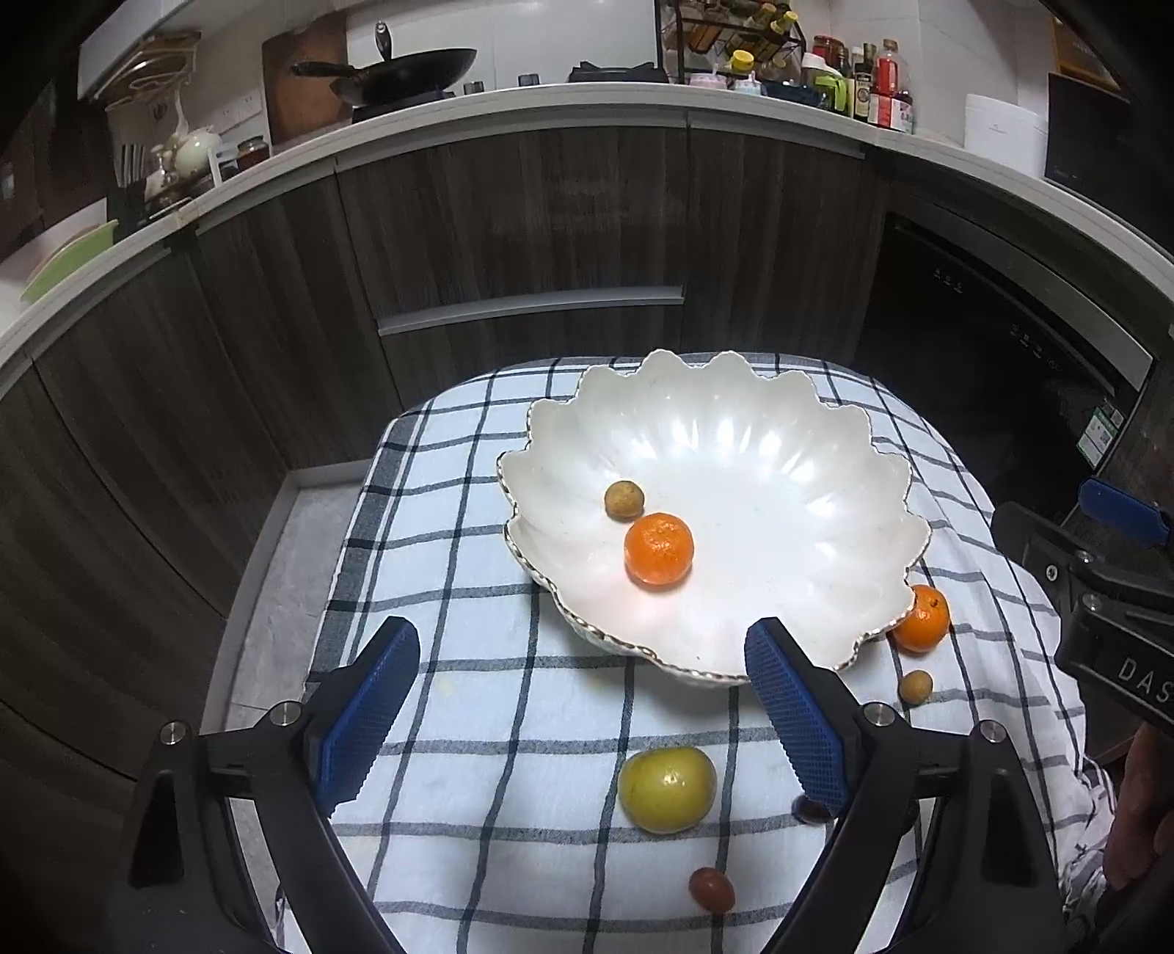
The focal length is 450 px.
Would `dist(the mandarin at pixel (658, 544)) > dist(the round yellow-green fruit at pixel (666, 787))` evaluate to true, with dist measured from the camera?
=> yes
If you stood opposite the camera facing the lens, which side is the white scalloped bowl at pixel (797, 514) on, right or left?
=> left
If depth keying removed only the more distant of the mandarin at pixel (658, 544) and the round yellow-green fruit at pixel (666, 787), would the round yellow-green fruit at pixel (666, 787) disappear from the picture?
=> no
